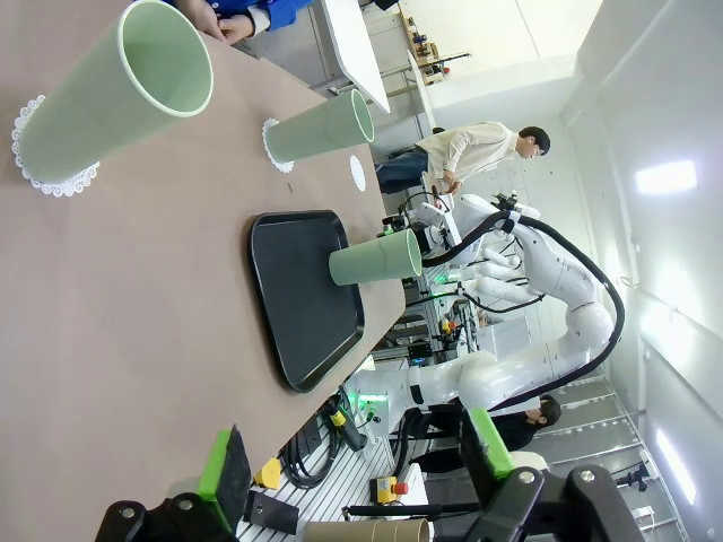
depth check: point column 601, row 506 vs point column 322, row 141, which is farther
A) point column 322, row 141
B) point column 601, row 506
A
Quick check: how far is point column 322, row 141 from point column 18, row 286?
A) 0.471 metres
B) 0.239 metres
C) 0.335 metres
A
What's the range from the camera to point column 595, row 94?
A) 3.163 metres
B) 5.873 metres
A
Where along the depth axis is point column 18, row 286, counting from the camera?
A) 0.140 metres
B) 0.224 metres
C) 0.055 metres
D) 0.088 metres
B
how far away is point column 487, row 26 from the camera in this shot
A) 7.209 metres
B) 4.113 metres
B
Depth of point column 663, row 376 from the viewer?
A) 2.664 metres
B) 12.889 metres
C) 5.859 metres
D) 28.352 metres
A
